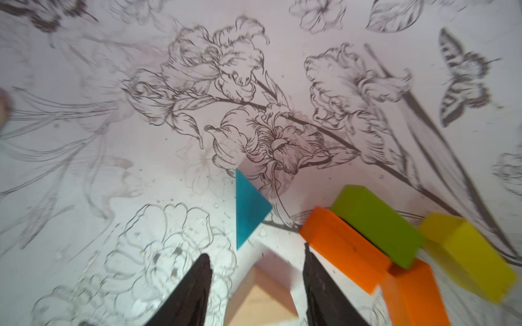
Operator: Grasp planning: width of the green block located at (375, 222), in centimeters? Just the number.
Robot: 3.1
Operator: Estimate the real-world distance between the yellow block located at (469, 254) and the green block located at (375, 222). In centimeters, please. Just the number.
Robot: 8.3
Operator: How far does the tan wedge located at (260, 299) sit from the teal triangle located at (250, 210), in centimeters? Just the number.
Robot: 6.3
